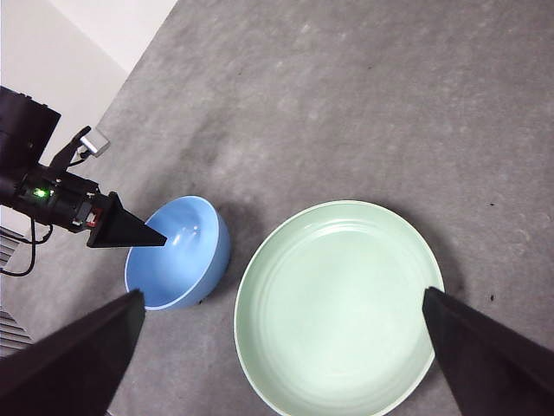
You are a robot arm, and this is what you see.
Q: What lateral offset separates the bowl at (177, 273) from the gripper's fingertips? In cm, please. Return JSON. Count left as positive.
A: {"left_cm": 13.0}
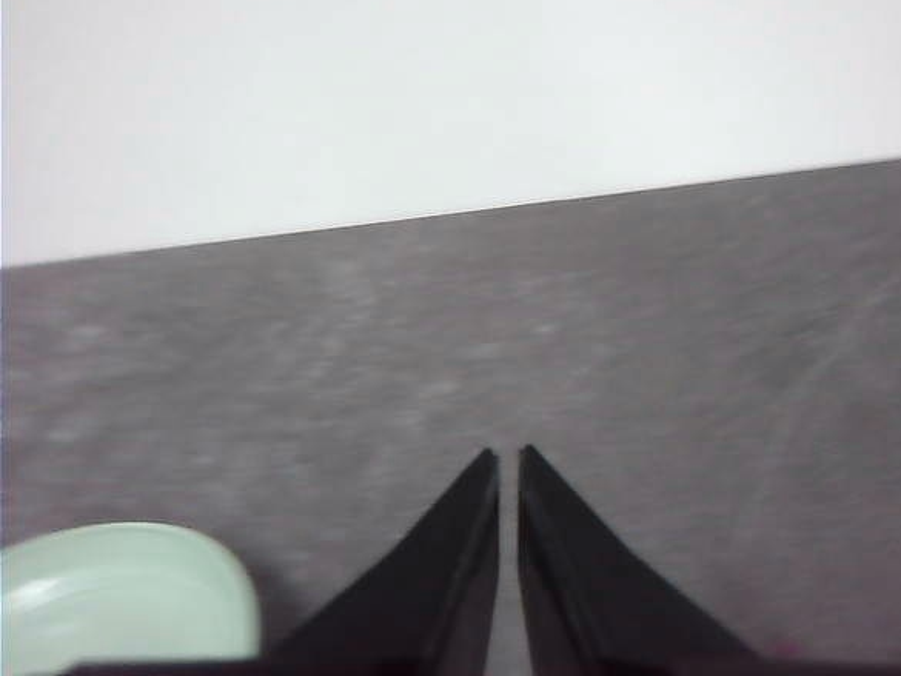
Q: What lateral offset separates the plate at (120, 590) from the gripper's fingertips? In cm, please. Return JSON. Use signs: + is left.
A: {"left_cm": 17.1}
